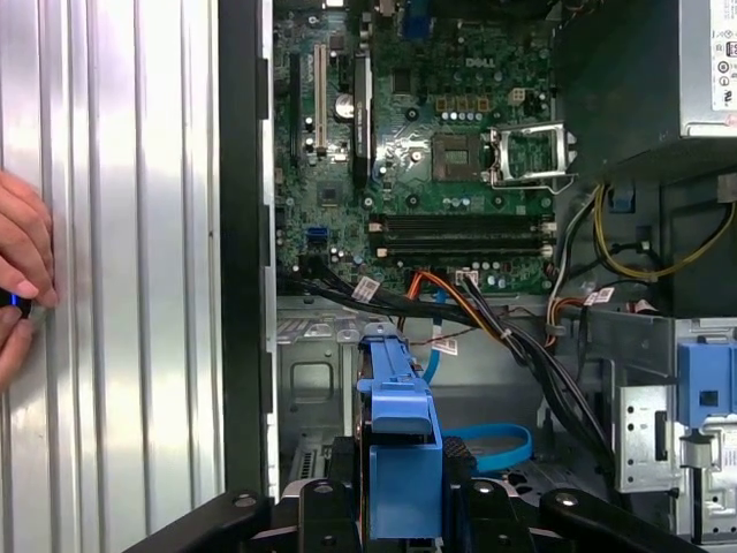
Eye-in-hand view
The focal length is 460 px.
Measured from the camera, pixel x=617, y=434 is 26 cm away.
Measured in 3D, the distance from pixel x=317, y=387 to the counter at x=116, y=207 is 24 cm.
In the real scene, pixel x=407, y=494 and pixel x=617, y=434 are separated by 19 cm, point to point.
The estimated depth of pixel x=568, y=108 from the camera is 39 cm.
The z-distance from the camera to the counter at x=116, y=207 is 40 cm.
